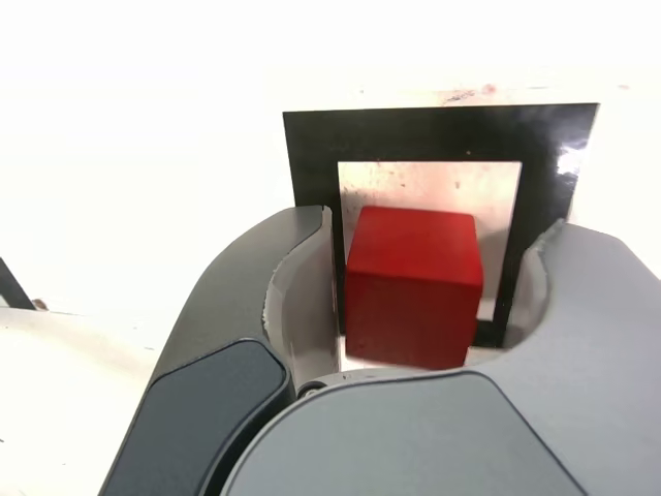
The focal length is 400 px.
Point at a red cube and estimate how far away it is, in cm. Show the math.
Pixel: (414, 266)
Edges: (346, 282), (480, 294)
Apparent span = sqrt((480 - 346)^2 + (294 - 282)^2) = 135 px
Real span: about 3.9 cm
Distance = focal length * real span / apparent span = 400 * 3.9 / 135 = 11.6 cm
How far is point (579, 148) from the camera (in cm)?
12.5
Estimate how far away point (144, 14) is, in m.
0.130
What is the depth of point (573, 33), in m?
0.109
